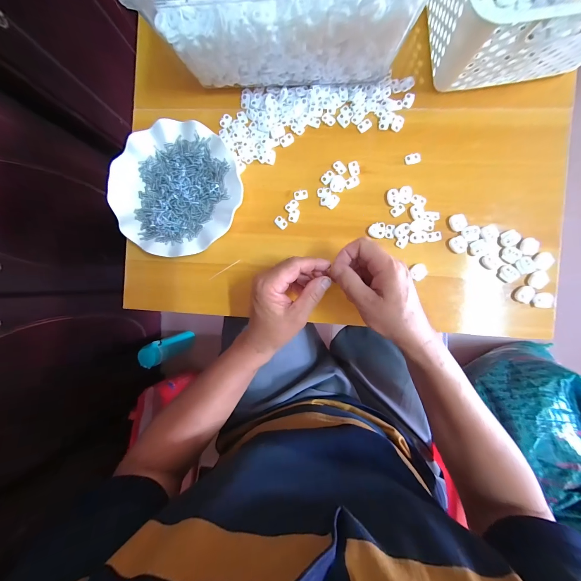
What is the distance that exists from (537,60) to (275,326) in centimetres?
42.0

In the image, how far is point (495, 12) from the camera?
329mm

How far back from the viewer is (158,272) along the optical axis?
38.7 cm

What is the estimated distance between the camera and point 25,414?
0.474 meters

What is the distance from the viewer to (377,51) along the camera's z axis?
0.972 feet

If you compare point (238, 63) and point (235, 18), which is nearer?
point (235, 18)

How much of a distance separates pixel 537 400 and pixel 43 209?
1.061 metres

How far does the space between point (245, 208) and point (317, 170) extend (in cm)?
11.8

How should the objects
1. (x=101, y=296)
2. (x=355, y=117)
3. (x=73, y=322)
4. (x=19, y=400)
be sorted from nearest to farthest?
1. (x=355, y=117)
2. (x=19, y=400)
3. (x=73, y=322)
4. (x=101, y=296)

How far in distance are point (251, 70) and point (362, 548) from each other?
0.510 meters

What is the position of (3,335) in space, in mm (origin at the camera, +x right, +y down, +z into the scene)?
(-475, 74, 426)

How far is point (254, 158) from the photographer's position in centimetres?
36.7

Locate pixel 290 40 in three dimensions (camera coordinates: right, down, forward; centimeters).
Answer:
(0.0, -27.1, 28.0)

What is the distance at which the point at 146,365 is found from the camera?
679 mm

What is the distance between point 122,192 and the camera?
0.368 meters

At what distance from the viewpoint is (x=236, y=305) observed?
14.80 inches

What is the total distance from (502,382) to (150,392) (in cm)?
87.6

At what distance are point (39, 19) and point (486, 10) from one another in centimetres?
67.4

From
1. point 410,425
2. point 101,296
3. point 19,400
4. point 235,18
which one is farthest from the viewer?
point 101,296

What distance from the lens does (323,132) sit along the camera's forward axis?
361 millimetres

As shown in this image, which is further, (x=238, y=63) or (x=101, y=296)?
(x=101, y=296)

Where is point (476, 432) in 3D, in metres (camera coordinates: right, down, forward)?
(0.197, 0.150, 0.273)

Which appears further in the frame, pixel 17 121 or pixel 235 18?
pixel 17 121
